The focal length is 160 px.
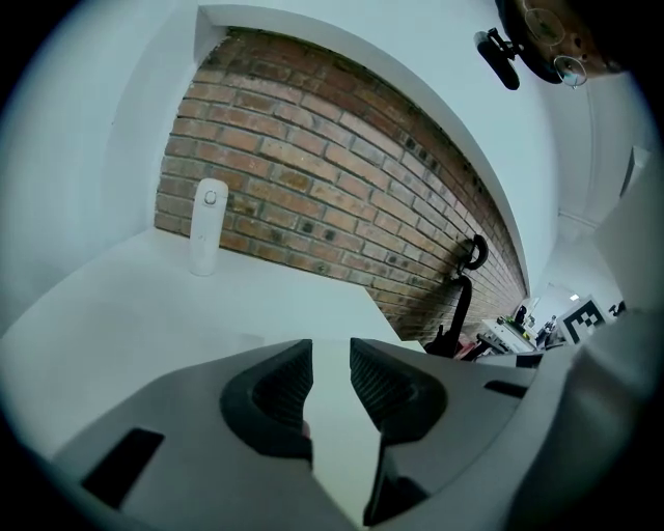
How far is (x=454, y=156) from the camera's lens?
1.659 feet

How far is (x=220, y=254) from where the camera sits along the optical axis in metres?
0.422

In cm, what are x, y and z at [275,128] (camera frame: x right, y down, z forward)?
(-16.0, -38.6, 35.2)

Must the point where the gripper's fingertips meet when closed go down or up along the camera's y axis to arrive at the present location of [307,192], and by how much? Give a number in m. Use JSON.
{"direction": "up", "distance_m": 0.270}

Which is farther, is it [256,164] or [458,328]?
[458,328]

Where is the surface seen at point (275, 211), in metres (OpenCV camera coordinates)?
(-0.173, -0.160, 0.455)

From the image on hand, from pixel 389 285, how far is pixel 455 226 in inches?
18.30

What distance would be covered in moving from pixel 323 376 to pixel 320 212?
17.47 inches

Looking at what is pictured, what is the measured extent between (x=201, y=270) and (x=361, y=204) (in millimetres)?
502

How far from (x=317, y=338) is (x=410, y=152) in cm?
66.5

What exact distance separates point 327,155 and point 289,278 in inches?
15.72

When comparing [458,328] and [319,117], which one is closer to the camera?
[319,117]

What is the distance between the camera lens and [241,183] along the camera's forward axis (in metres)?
0.395

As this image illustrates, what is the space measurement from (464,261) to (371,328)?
2.337ft

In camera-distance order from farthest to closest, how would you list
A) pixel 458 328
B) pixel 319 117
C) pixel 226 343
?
pixel 458 328
pixel 319 117
pixel 226 343

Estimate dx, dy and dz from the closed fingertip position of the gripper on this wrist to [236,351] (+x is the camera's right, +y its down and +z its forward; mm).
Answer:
(-168, 95, 109)

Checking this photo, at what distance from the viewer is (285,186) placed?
1.418 feet

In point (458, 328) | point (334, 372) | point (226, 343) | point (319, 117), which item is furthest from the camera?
point (458, 328)

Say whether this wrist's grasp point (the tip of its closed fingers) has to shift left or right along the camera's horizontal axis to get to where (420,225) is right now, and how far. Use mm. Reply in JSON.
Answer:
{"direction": "right", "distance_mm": 371}

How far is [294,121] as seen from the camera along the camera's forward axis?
35.6 cm

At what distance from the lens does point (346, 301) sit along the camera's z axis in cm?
49.8

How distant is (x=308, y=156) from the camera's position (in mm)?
410

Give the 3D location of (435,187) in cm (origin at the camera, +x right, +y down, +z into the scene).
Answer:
(43.2, -31.6, 54.8)

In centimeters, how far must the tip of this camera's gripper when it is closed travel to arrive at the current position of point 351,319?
33.6

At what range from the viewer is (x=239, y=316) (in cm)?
28.1

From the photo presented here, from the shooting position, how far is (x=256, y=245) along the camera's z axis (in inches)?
19.05

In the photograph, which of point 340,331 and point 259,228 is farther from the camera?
point 259,228
